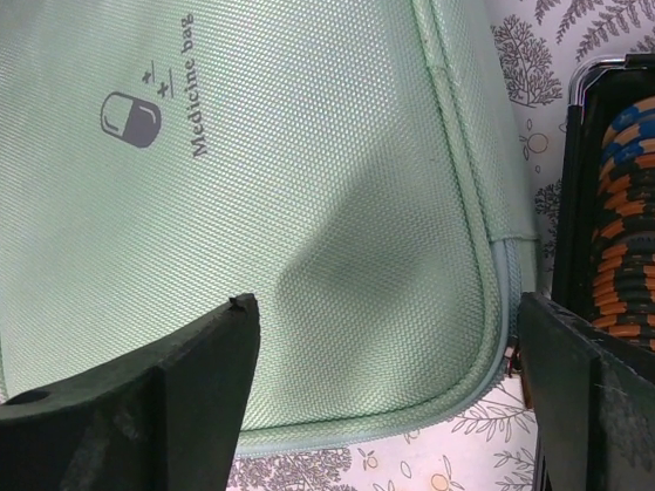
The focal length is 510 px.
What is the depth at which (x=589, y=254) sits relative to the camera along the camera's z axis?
0.18 meters

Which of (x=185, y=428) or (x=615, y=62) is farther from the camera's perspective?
(x=615, y=62)

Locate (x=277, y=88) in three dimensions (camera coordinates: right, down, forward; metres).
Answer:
(-0.016, -0.052, 0.170)

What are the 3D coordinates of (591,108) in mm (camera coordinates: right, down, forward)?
(100, -52, 181)

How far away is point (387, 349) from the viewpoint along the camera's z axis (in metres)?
0.15

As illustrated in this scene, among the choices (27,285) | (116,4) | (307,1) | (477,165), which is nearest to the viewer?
(477,165)

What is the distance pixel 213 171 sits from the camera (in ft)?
0.60

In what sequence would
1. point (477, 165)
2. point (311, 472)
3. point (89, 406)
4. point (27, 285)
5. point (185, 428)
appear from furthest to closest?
point (311, 472) > point (27, 285) > point (477, 165) > point (185, 428) > point (89, 406)

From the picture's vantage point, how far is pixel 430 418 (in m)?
0.15

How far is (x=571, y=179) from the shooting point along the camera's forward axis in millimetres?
186

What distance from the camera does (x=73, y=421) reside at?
0.222 feet

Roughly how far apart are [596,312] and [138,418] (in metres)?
0.16

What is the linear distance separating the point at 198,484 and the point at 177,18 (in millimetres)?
160

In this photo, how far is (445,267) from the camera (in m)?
0.15

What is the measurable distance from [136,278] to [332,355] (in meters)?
0.09

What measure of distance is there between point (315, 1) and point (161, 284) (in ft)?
0.37

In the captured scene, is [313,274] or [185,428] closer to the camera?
[185,428]

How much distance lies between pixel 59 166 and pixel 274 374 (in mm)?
131

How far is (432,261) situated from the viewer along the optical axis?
0.15m

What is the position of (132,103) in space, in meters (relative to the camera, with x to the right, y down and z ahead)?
(-0.073, -0.054, 0.203)

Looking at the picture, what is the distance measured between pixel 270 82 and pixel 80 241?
0.10m

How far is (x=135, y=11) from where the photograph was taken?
20.4 centimetres

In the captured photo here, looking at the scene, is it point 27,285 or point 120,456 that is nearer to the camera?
point 120,456
